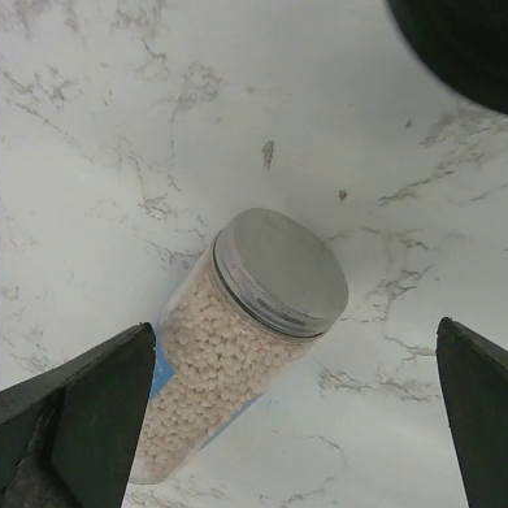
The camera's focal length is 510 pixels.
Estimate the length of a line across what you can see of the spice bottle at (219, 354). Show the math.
Actual size ≈ 5.7 cm
Edge pixels: (169, 301), (259, 395)
Size in the image = sqrt((259 - 169)^2 + (395 - 301)^2) = 130 px
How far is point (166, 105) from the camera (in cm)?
23.6
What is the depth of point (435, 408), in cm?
23.3
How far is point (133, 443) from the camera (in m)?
0.130
